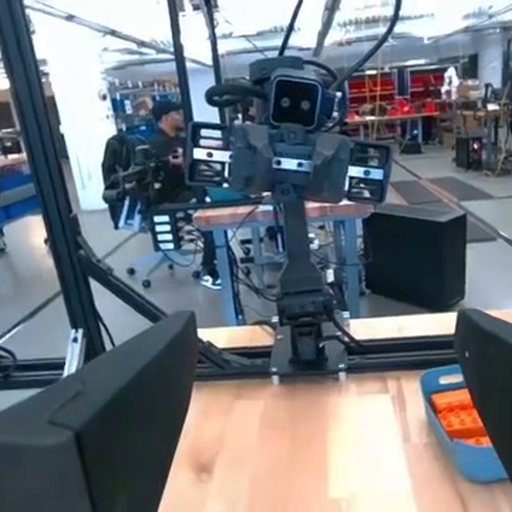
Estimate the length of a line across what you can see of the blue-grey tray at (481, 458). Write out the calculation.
Real size ~ 15.9 cm
Edges: (433, 368), (483, 483)
Size in pixels = sqrt((483 - 433)**2 + (483 - 368)**2) = 125 px
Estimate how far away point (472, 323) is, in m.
0.104
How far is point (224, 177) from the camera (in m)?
0.465
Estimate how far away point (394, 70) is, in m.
5.698
